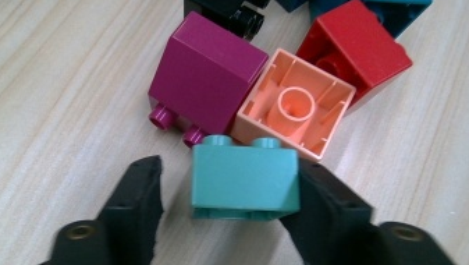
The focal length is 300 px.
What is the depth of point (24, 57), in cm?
13.4
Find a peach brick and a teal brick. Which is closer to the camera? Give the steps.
Peach brick: pixel (294, 105), depth: about 11.2 cm
Teal brick: pixel (244, 177), depth: about 8.9 cm
Compare the depths: 8.9 < 11.2
Answer: teal brick
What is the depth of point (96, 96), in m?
0.130
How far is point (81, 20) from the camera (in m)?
0.140
